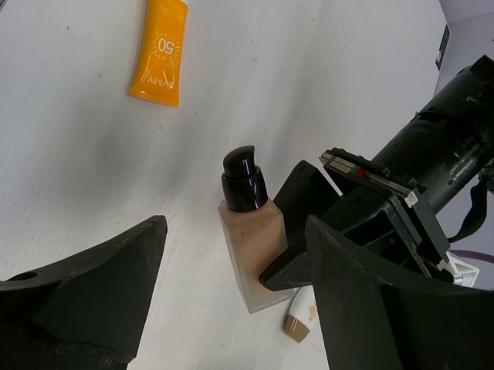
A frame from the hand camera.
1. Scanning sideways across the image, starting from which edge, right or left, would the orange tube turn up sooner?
left
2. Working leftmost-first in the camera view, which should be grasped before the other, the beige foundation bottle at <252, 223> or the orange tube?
the orange tube
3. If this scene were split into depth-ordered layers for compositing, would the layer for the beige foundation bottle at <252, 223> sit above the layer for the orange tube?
yes
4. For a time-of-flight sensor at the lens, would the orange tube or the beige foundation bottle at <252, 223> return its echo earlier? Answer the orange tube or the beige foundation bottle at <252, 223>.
the beige foundation bottle
